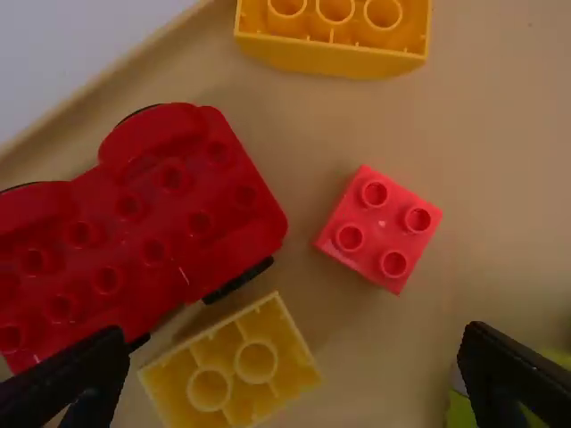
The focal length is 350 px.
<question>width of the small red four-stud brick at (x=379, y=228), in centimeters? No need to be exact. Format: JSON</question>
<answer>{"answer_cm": 3}</answer>
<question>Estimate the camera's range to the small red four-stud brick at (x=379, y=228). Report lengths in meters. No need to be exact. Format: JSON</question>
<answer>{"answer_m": 0.12}</answer>
